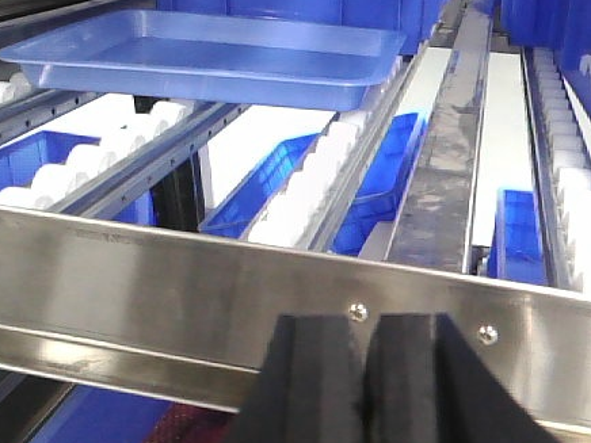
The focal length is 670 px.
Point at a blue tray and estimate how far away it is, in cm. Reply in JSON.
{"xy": [267, 61], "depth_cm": 67.2}
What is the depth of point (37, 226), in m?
0.316
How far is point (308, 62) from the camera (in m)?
0.671
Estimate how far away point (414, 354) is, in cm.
9.7
